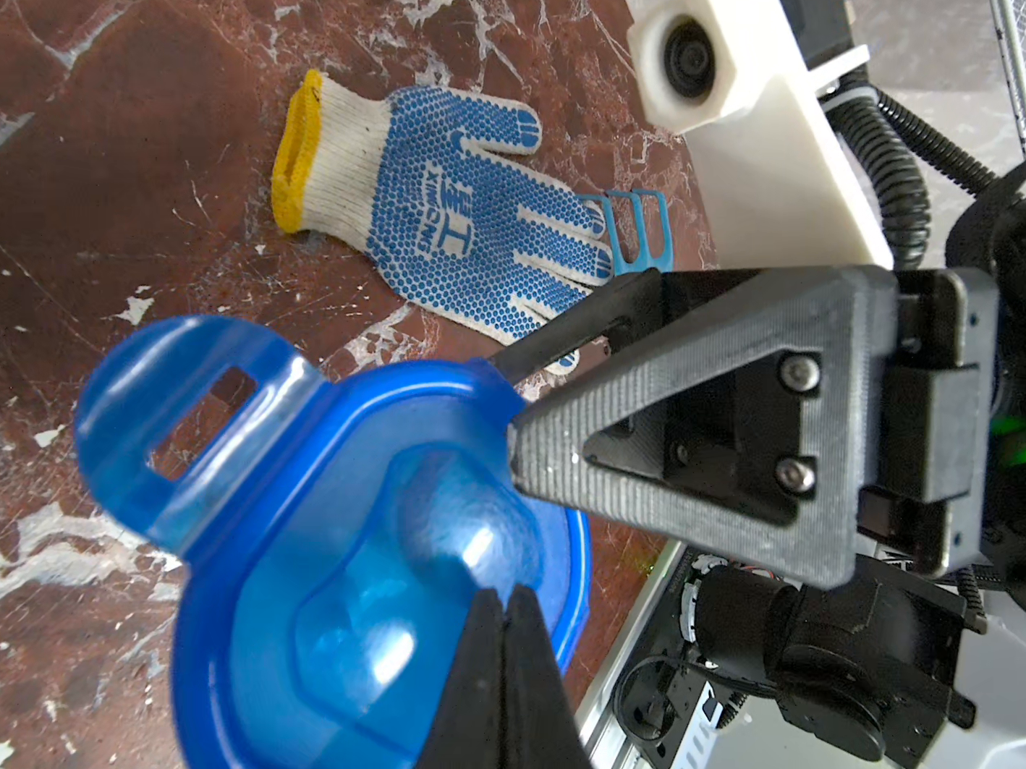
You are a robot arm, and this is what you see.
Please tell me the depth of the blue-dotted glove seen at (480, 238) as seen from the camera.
28.0 centimetres.
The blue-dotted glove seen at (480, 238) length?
21.8 centimetres.
